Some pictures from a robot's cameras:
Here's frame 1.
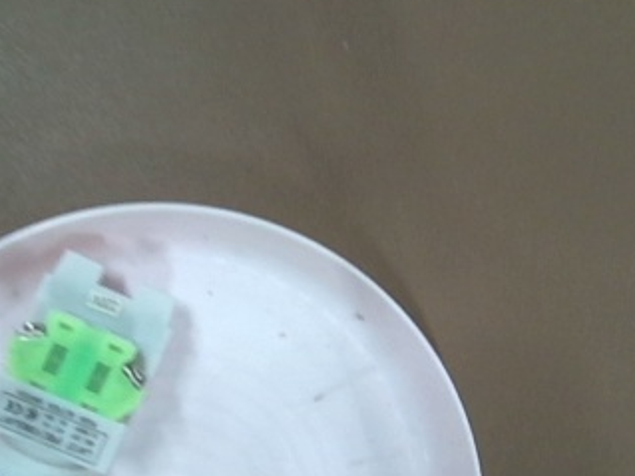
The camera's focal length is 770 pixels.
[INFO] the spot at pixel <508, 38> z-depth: 9.6 inches
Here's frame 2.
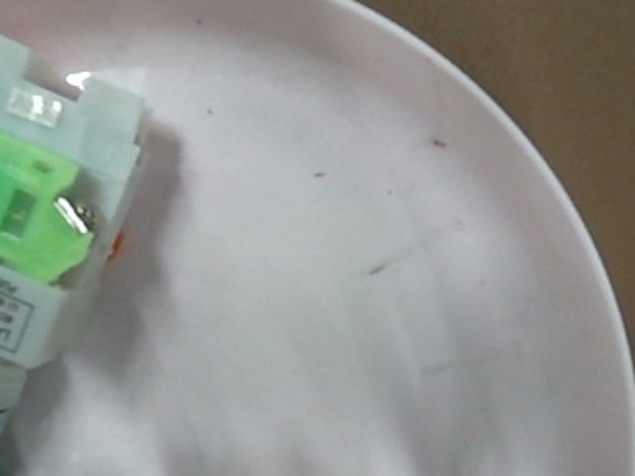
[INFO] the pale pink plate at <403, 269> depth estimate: 6.1 inches
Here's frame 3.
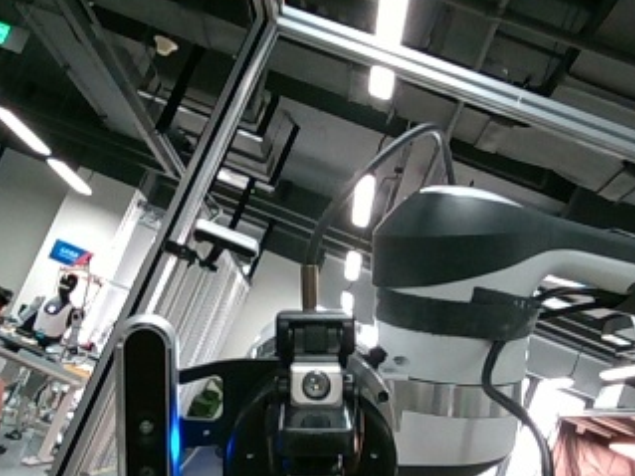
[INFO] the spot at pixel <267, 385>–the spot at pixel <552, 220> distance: 9.5 inches
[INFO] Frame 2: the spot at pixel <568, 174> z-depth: 6.2 inches
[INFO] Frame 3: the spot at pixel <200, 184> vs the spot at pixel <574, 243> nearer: The spot at pixel <574, 243>
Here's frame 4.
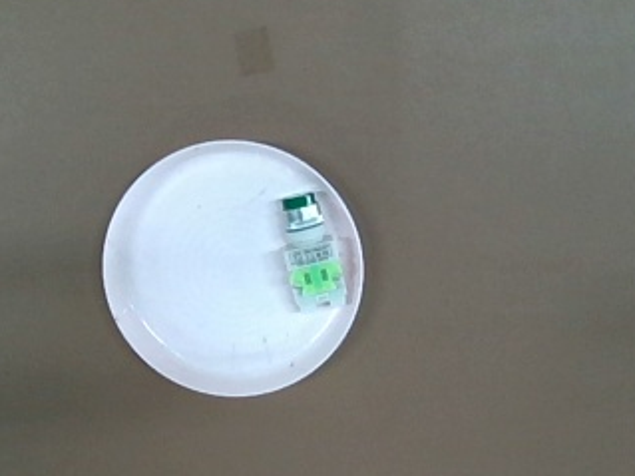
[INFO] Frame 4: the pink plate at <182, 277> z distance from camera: 22.1 inches
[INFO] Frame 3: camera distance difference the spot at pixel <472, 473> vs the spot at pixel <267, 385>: 5.5 inches
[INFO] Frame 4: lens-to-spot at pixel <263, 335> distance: 22.3 inches
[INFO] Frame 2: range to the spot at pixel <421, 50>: 5.4 inches
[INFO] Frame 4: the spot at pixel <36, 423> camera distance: 22.7 inches
